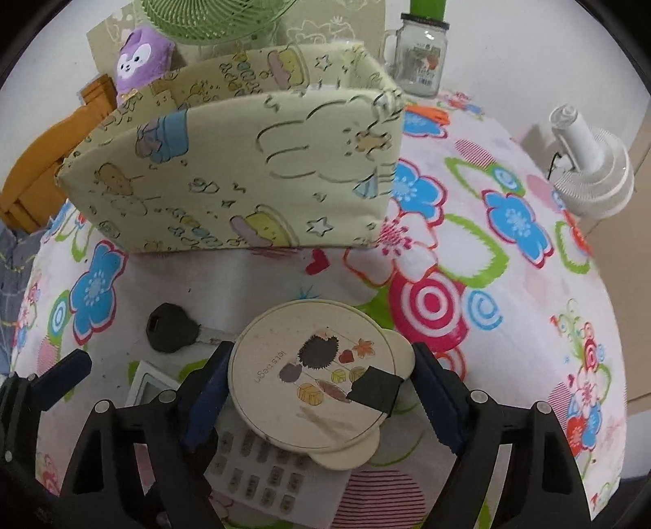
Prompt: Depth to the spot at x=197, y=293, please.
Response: 143 millimetres

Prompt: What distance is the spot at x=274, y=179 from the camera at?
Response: 101 millimetres

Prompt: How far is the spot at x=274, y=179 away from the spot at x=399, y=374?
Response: 99 millimetres

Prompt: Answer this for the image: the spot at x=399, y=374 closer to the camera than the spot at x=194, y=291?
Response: yes

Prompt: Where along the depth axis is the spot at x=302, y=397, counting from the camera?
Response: 91 millimetres

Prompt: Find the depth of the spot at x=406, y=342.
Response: 108 millimetres

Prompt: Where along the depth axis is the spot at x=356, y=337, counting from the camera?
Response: 110 millimetres

